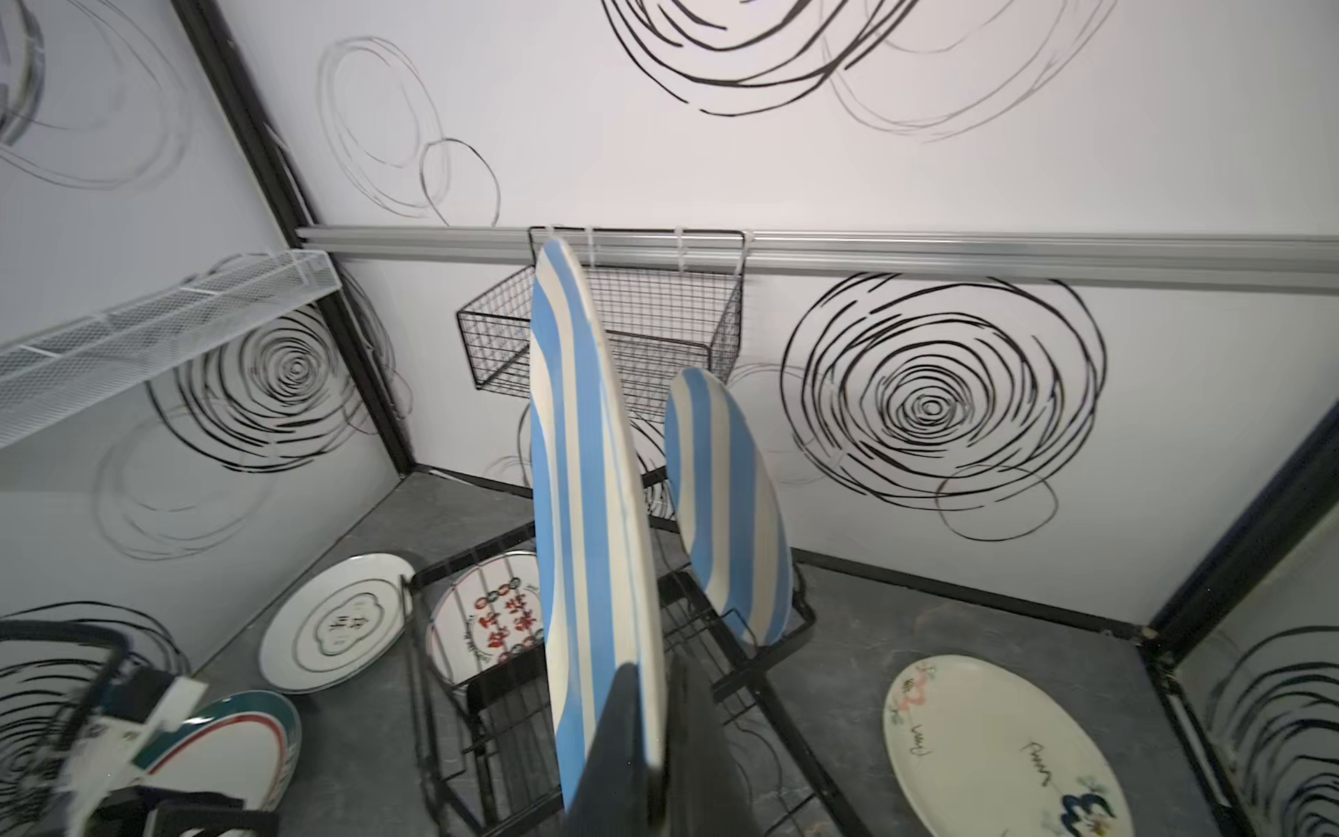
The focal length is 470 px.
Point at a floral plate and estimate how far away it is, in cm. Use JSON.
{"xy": [999, 747], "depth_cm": 47.2}
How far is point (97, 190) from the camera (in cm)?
52.4
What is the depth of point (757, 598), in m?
0.32
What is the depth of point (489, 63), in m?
0.51
